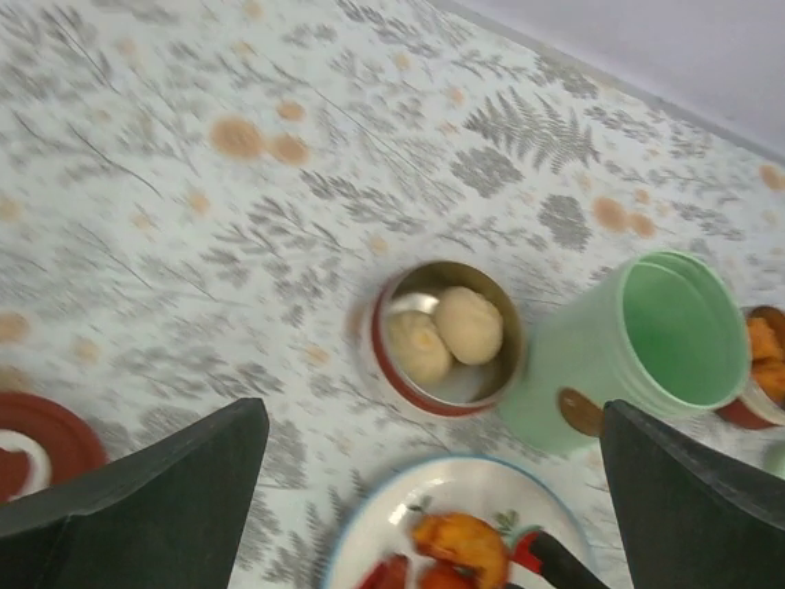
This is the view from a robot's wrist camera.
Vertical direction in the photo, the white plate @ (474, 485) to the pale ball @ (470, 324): up.
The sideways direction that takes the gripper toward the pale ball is right.
